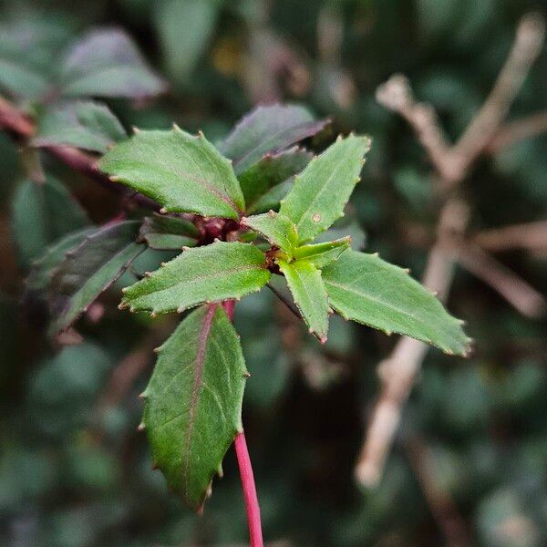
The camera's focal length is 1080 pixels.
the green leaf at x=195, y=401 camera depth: 224 mm
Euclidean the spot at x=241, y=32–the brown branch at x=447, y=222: 121 mm
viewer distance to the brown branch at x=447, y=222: 452 mm
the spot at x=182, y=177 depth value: 230 mm
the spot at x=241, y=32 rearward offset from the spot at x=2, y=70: 113 mm
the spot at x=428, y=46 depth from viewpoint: 454 mm
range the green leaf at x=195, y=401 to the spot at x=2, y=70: 175 mm
